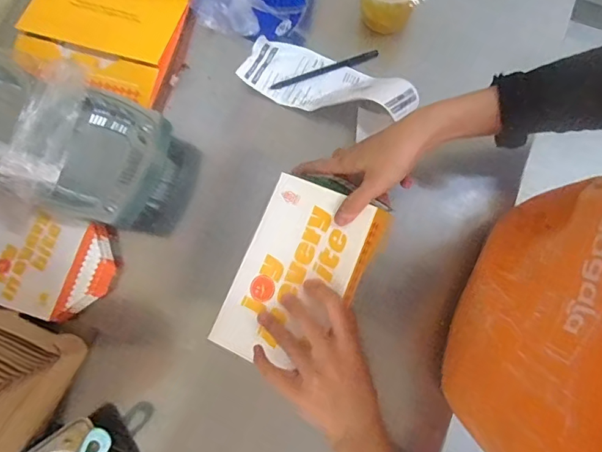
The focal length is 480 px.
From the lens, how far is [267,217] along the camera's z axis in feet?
1.602

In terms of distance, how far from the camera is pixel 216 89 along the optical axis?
0.583 metres

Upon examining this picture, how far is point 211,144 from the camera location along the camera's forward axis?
608mm

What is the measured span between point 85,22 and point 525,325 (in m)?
0.566

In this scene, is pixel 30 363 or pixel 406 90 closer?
pixel 30 363

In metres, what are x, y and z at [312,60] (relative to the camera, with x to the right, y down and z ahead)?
(0.015, -0.202, 0.558)

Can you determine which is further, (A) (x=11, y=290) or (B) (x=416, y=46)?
(B) (x=416, y=46)

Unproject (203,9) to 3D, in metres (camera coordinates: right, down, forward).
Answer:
(-0.117, -0.263, 0.560)

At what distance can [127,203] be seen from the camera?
50.1 cm

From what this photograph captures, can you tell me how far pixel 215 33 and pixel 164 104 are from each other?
0.107 meters

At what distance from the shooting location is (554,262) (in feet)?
1.038

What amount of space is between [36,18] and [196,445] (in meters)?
0.508

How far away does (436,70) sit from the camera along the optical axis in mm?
1672

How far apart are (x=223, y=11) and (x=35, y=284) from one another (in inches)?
14.25

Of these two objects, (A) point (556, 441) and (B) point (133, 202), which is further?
(B) point (133, 202)

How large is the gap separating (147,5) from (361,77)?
27.3cm

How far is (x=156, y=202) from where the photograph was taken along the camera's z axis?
582mm

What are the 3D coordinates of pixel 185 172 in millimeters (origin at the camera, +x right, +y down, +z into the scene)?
(-142, -70, 608)

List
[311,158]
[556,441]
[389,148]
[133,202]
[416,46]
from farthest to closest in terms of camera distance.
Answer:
[416,46], [311,158], [133,202], [389,148], [556,441]

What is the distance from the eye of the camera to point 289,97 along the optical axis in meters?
0.559

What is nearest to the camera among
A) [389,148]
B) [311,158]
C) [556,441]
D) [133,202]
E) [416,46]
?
[556,441]

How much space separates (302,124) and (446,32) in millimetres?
1207

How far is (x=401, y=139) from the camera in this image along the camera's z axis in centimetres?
40.9
